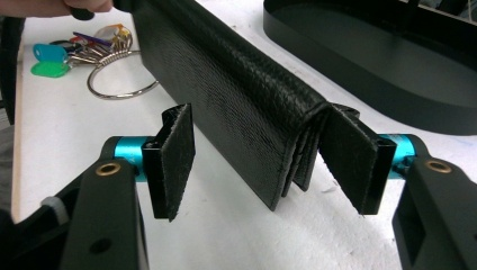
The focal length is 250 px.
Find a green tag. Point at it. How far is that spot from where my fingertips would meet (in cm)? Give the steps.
Where the fingertips would meet: at (257, 148), depth ≈ 11.2 cm
Green tag: at (52, 70), depth ≈ 27.3 cm
Forward = object depth - fingertip depth = 27.3 - 11.2 = 16.1 cm
Right of the fingertips ≈ -21.8 cm
Down from the fingertips ≈ -7.9 cm
Distance = √(forward² + right² + down²) = √(16.1² + (-21.8)² + (-7.9)²) = 28.2 cm
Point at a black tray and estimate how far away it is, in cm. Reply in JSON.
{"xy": [393, 48], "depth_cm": 28.2}
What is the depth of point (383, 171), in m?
0.08
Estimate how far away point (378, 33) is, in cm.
30.9
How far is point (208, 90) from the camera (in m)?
0.15
